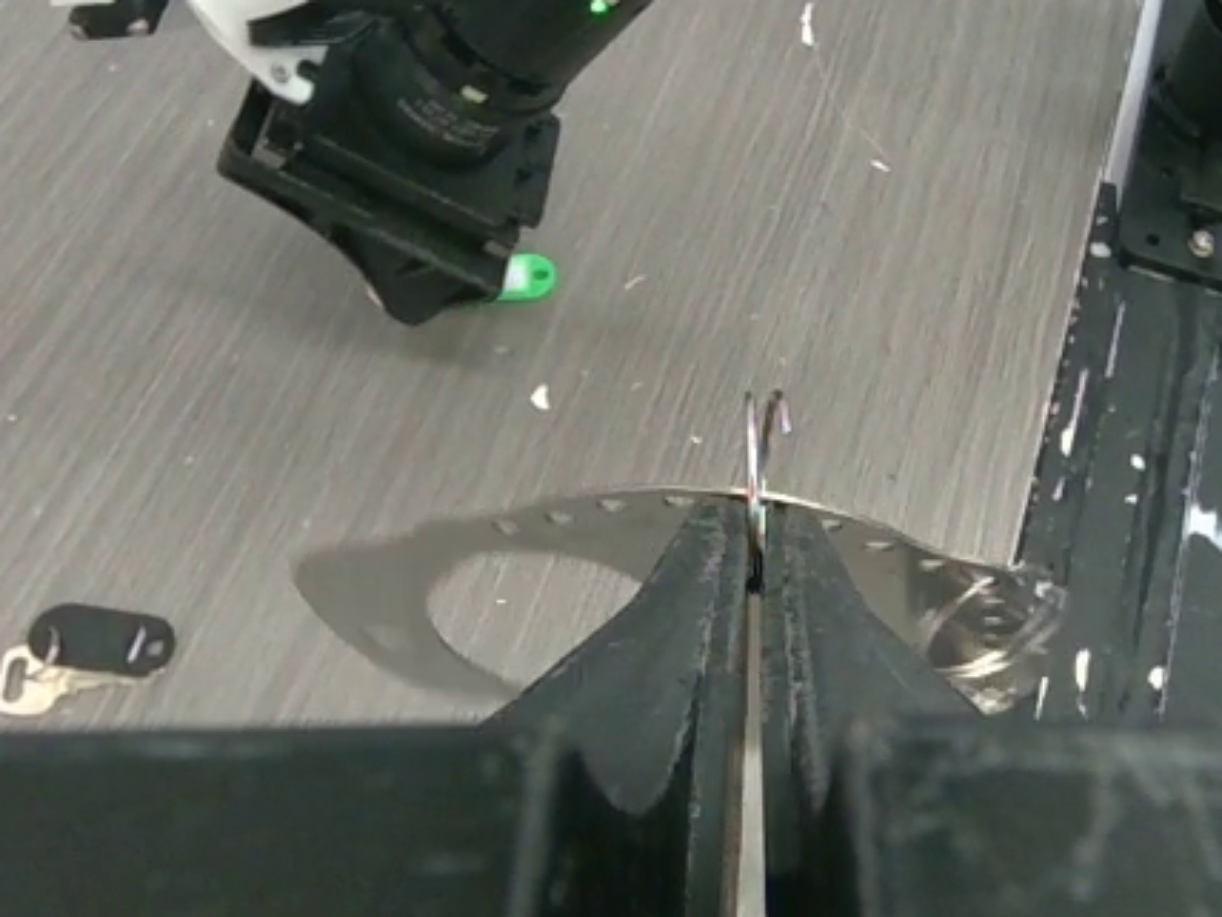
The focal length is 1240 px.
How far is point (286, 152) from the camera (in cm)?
37.8
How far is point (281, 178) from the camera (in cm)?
38.3
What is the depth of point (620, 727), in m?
0.080
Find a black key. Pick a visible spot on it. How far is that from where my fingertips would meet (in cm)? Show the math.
Where the fingertips would meet: pixel (746, 524), depth ≈ 14.9 cm
Black key: pixel (84, 638), depth ≈ 42.0 cm
Ahead = object depth - fingertip depth = 42.0 - 14.9 = 27.1 cm
Right of the fingertips ≈ -23.1 cm
Down from the fingertips ≈ 7.2 cm
Distance = √(ahead² + right² + down²) = √(27.1² + (-23.1)² + 7.2²) = 36.3 cm
